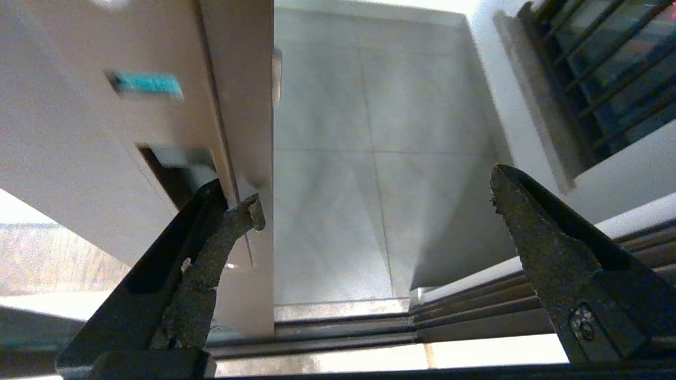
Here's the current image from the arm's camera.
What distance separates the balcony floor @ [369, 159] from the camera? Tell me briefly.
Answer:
About 1.40 m.
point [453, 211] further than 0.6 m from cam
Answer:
Yes.
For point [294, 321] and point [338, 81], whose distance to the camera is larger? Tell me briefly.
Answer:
I think point [338, 81].
